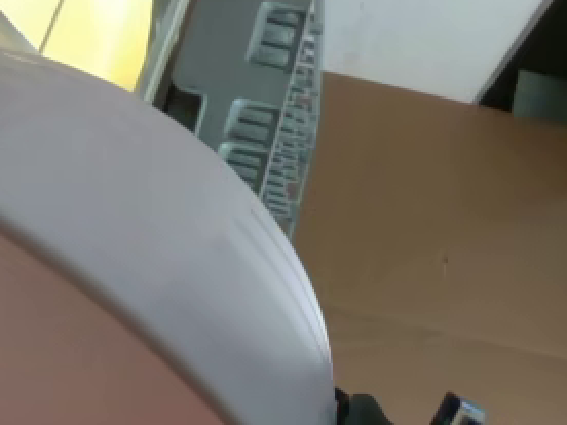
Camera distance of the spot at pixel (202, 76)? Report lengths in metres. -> Depth: 0.57m.
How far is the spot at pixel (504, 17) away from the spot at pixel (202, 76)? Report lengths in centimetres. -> Estimated: 52cm.
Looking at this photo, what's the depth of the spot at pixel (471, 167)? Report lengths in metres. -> I'd estimate 1.16m.
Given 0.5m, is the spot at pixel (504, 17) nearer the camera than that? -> no
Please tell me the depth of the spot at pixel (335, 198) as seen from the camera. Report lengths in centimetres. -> Estimated at 115cm.
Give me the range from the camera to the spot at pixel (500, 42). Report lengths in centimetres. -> It's 97cm away.
